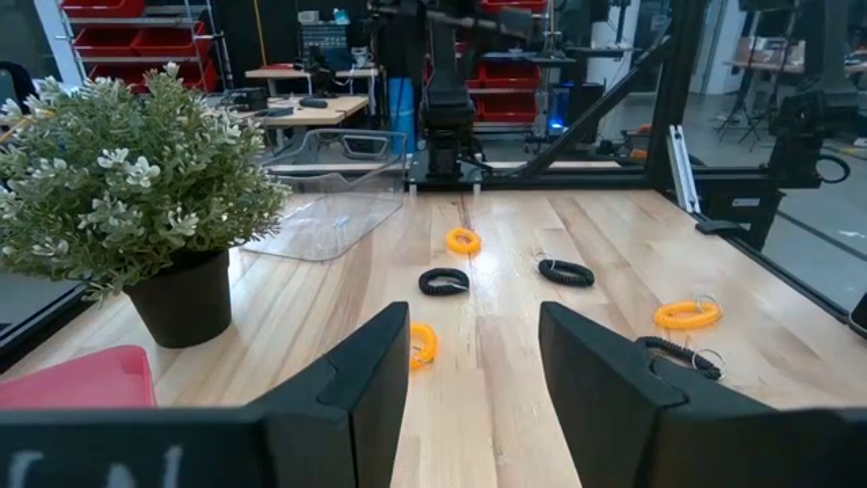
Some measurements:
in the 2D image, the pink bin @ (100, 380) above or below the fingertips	below
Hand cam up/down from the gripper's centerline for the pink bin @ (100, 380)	down
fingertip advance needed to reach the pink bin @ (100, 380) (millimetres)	131
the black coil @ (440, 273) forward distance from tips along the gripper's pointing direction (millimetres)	353
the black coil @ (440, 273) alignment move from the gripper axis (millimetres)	left 7, down 137
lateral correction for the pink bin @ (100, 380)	left
